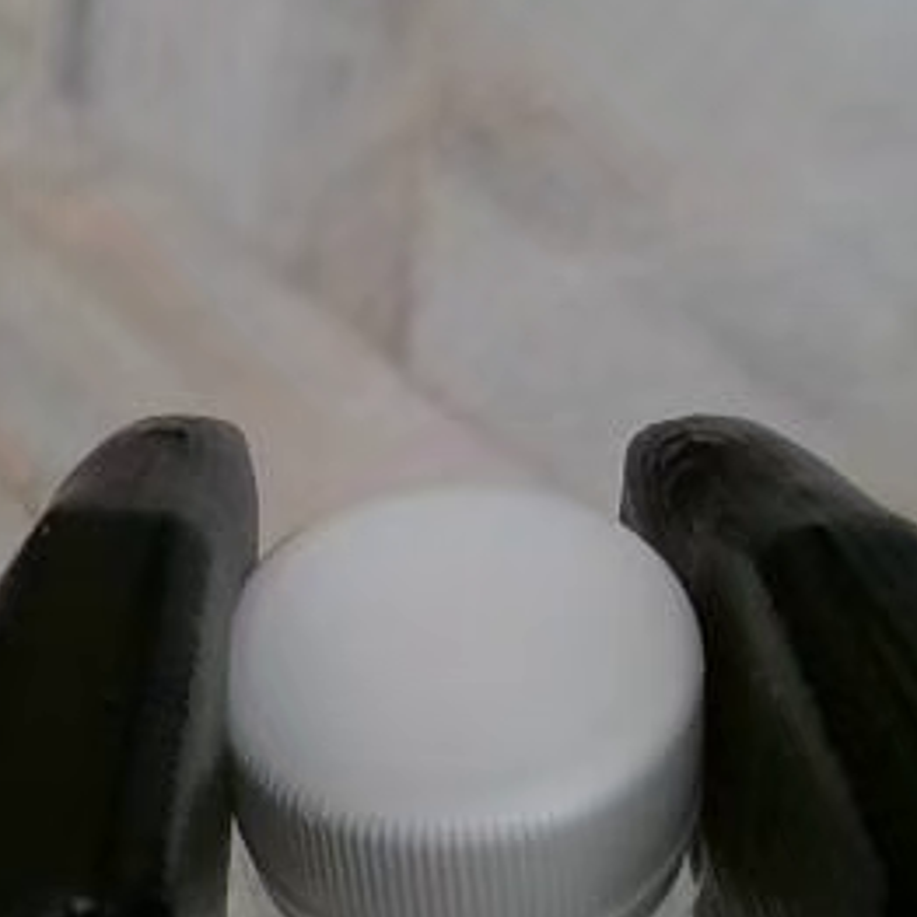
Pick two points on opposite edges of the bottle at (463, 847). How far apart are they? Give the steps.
True size ≈ 2.4 cm
Opposite edges: (243, 847), (687, 847)
Size in pixels = 687 − 243 = 444 px
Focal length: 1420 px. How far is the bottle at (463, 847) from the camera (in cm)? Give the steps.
Distance = focal length × true size / size in pixels = 1420 × 2.4 / 444 = 7.7 cm
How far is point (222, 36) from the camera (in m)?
0.713
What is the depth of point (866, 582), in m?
0.071
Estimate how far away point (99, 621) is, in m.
0.069
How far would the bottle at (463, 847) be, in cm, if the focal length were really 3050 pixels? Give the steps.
Distance = focal length × true size / size in pixels = 3050 × 2.4 / 444 = 16.5 cm
